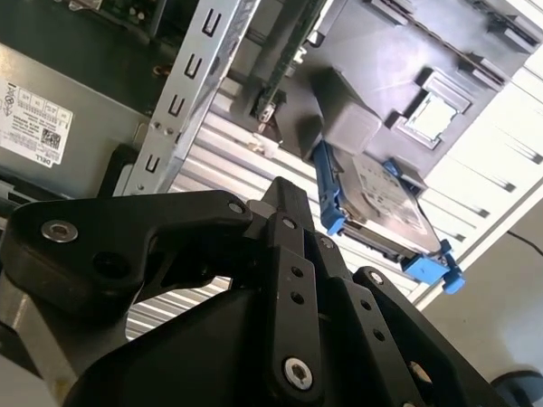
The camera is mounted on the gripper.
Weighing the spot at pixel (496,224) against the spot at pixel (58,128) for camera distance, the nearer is the spot at pixel (58,128).
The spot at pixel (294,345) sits 68 mm from the camera.
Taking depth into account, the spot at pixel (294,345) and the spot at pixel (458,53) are 335 mm apart.
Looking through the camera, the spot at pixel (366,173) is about 320 mm away.
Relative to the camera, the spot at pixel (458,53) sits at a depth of 314 mm.
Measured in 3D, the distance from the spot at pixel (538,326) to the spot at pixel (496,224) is 1698 mm.
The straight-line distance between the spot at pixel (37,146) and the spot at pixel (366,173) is 249 mm.
